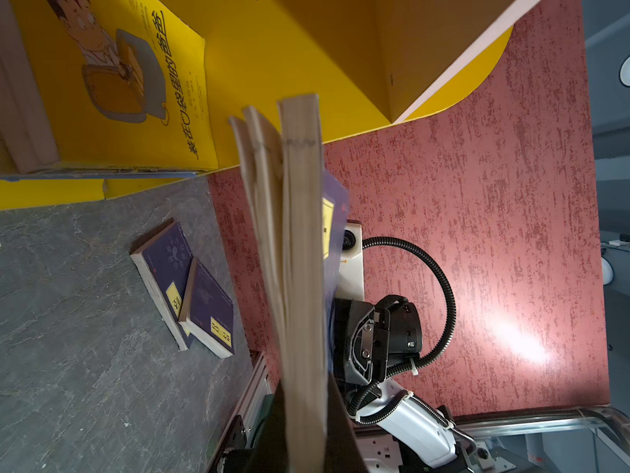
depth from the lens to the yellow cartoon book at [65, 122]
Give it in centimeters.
14.5 cm, roughly.

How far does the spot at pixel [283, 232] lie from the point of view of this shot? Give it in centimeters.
I'd say 7.4 cm.

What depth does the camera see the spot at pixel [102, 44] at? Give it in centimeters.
Depth: 18.0 cm.

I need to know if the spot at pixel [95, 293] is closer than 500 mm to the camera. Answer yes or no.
Yes.

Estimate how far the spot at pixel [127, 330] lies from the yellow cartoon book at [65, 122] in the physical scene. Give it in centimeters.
Somewhere around 31.0 cm.

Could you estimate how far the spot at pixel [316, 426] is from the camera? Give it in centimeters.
About 6.9 cm.

